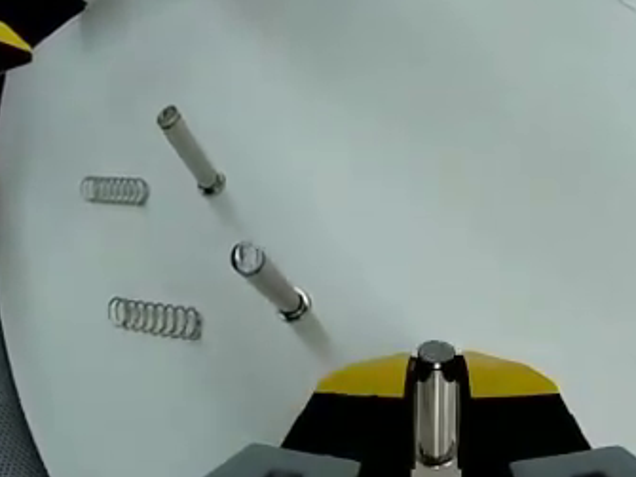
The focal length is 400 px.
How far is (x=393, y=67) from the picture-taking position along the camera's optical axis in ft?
0.795

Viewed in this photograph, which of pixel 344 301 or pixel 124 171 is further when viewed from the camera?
pixel 124 171

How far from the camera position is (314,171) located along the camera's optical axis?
0.216 m

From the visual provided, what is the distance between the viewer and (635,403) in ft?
0.419

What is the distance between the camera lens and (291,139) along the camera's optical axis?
0.230m

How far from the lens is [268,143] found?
23.2 cm

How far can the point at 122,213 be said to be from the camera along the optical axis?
23.2 centimetres

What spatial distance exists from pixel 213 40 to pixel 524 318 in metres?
0.298

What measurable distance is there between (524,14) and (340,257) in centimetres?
24.3

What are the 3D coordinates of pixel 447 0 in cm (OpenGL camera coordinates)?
(9.6, 19.0, -26.9)

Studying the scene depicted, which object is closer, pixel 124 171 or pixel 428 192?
pixel 428 192

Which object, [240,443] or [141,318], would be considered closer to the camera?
[240,443]

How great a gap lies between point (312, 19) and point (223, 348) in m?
0.245

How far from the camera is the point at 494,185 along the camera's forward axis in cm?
19.1

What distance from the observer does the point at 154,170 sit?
0.793 feet

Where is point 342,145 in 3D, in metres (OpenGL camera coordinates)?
(0.013, 0.052, -0.221)

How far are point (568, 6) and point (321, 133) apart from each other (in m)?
0.244

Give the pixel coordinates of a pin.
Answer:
(437, 422)
